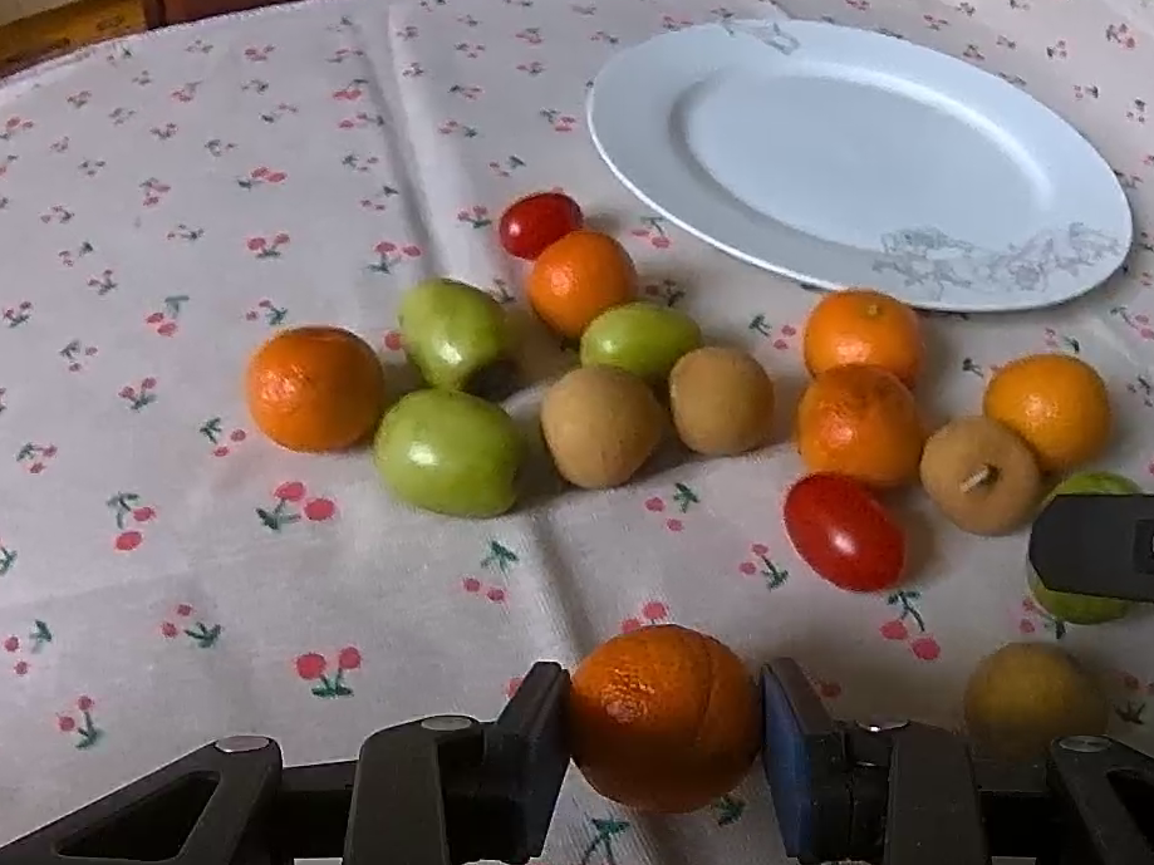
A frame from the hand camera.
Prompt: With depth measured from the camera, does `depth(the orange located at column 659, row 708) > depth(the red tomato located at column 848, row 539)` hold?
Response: no

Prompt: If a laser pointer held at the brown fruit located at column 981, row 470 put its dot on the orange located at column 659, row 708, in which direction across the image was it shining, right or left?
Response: left

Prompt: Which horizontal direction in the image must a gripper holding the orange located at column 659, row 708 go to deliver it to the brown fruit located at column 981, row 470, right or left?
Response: right

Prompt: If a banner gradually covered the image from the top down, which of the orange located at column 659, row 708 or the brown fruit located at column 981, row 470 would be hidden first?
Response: the brown fruit

